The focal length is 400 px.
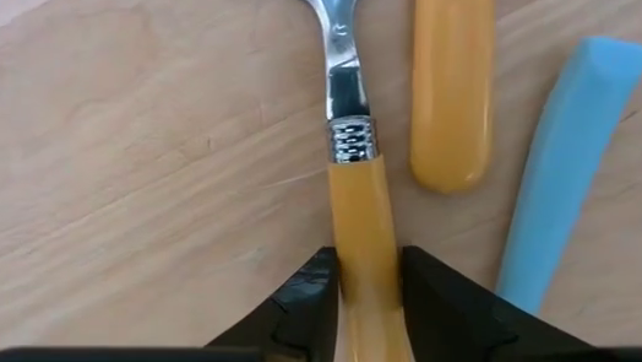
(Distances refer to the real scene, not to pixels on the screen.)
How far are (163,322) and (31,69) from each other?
6.8 centimetres

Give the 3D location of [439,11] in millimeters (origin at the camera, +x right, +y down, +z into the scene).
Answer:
(24, -34, 79)

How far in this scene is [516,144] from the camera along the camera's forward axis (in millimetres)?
91

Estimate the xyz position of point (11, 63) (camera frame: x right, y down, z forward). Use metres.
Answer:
(-0.069, -0.026, 0.090)

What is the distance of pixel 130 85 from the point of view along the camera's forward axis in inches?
3.58

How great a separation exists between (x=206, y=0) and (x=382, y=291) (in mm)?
76

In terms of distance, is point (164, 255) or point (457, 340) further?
point (164, 255)

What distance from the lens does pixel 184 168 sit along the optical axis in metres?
0.095

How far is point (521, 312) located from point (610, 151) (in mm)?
52

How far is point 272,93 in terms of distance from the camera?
90 mm

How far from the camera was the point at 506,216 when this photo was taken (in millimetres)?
94

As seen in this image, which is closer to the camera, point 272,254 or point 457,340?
point 457,340

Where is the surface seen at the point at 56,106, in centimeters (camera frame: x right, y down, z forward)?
(-6.1, -1.7, 9.2)

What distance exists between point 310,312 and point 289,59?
0.054 m

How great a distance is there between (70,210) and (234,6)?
6.3 centimetres

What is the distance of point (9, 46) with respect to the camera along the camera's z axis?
0.294 ft

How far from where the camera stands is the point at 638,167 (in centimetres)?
9.2

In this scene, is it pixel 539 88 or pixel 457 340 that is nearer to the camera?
pixel 457 340

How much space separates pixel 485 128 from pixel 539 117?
0.016 metres

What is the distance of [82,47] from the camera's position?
89 mm

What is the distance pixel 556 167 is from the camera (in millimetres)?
85
